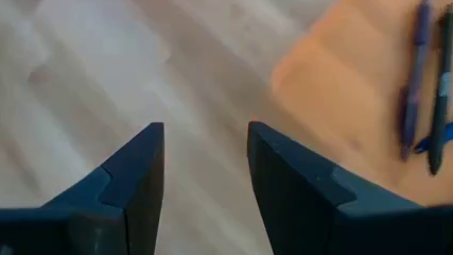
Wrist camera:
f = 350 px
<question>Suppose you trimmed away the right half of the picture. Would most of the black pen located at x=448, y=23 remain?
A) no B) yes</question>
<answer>A)</answer>
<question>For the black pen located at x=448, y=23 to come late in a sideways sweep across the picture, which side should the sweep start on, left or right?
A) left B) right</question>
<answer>A)</answer>
